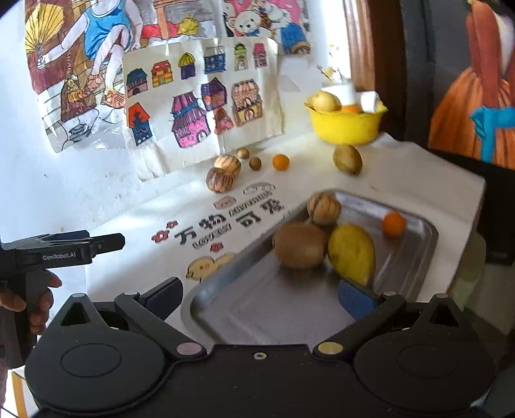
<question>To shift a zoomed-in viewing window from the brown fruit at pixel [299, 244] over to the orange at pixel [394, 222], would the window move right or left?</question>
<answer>right</answer>
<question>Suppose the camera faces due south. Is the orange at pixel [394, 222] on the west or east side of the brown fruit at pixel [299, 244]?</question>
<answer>west</answer>
